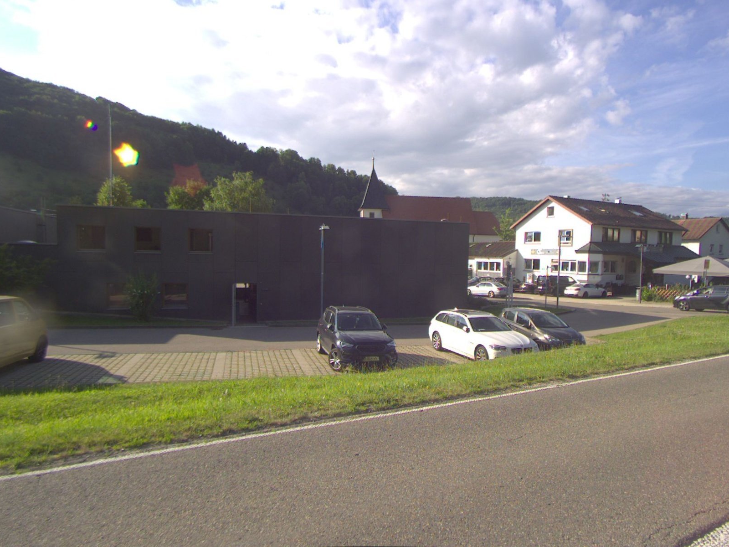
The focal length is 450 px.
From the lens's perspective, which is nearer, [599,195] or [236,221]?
[236,221]

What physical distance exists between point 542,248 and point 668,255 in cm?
1251

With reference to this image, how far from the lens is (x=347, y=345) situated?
41.1 ft

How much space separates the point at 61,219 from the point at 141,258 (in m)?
3.83

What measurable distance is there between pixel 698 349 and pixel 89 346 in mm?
16999

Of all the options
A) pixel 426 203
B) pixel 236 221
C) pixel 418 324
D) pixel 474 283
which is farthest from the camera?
pixel 426 203

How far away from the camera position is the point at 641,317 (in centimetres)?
2299

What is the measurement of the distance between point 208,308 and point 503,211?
5768cm

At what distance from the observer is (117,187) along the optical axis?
48.9 metres

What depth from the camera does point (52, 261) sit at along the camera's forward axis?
2192cm

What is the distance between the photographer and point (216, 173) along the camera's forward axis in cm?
6268

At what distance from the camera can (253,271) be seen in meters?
24.5

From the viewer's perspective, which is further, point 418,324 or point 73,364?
point 418,324

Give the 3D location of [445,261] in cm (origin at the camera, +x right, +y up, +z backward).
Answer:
(502, 68, -2755)

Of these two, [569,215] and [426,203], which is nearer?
[569,215]

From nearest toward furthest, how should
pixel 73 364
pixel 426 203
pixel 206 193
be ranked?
pixel 73 364 < pixel 206 193 < pixel 426 203

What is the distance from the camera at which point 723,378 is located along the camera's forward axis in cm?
669

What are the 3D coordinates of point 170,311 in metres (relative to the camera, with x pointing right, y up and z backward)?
(-10.04, -1.89, -23.42)

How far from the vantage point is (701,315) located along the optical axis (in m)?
21.7

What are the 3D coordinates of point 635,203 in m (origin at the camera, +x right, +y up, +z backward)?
(33.92, 8.40, -55.44)

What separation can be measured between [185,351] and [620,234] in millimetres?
47067

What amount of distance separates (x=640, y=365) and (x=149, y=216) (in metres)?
22.3

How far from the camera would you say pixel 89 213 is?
22220 millimetres
